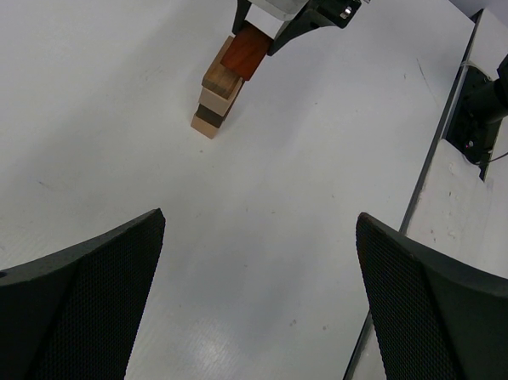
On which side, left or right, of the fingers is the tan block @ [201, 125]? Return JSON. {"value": "left"}
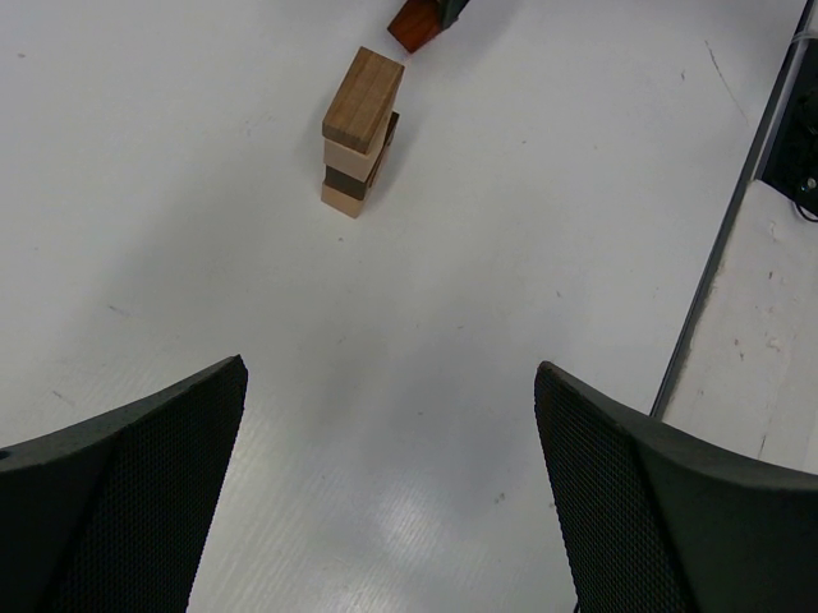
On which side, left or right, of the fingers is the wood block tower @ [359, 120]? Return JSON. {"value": "left"}
